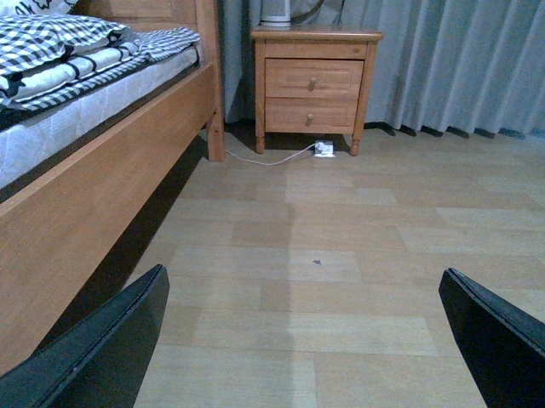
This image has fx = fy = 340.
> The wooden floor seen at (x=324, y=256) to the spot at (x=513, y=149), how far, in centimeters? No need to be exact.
Estimated: 129 centimeters.
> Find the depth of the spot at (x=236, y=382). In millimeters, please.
Estimated at 599 millimeters.
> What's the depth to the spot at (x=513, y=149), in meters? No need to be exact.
Its depth is about 1.60 meters.
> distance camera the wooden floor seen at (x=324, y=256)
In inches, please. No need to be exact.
Looks like 36 inches.
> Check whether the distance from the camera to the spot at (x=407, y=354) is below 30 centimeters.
No.
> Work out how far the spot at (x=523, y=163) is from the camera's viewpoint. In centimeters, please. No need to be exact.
146 centimeters.
